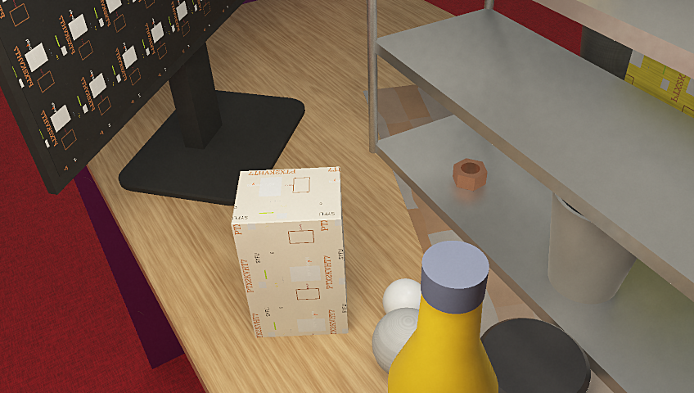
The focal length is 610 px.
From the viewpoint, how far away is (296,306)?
1.669ft

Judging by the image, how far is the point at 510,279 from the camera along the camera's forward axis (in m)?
0.561

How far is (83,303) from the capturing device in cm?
164.9

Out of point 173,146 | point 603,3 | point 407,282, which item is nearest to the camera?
point 603,3

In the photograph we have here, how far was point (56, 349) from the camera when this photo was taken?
5.039 ft

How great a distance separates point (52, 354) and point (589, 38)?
141.4cm

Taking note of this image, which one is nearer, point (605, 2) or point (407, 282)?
point (605, 2)

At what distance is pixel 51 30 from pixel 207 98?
0.925ft

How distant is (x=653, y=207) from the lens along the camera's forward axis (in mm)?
429

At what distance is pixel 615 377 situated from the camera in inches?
18.72

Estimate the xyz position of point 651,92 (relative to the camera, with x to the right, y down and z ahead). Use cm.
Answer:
(29.2, -9.9, 58.6)

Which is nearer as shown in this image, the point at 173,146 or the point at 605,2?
the point at 605,2

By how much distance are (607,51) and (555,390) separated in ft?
1.497

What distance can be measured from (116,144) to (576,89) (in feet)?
1.789

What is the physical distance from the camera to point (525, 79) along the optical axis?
1.875 feet

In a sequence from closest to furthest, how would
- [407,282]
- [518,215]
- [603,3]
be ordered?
[603,3], [407,282], [518,215]

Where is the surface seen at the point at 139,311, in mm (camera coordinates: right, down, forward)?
(-460, 255, 1358)

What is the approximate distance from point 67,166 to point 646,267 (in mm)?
511

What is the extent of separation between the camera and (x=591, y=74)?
0.575 metres

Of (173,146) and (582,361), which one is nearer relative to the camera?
(582,361)

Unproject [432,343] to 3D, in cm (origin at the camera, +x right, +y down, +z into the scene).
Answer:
(4.1, 7.1, 29.5)

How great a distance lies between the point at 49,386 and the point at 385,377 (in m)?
1.243

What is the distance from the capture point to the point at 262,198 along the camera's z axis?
46.8 centimetres
